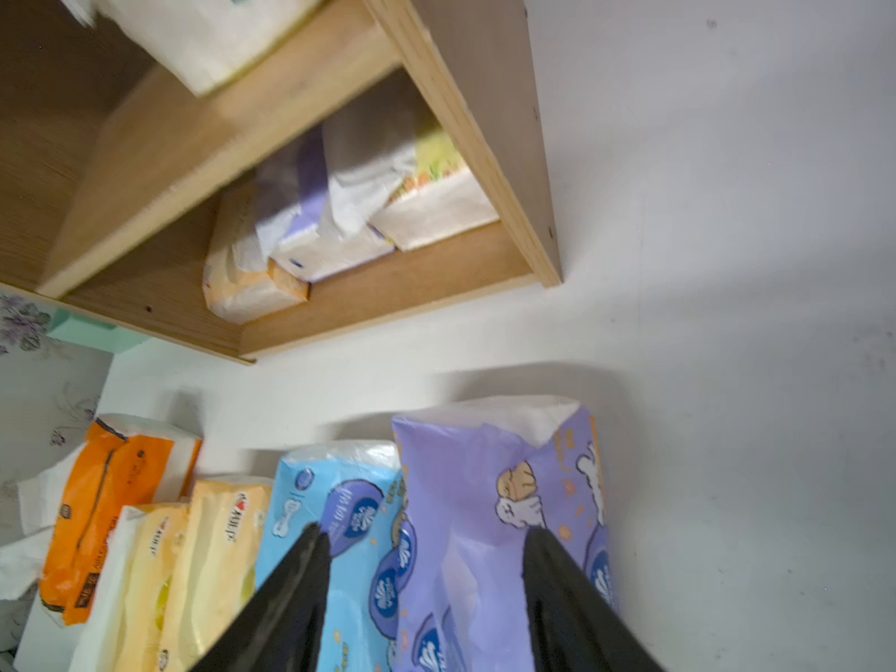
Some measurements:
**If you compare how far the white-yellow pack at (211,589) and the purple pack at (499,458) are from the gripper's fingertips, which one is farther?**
the white-yellow pack

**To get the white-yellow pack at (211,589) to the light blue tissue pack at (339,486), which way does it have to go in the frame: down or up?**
up

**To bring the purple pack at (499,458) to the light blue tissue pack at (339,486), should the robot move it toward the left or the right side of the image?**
left

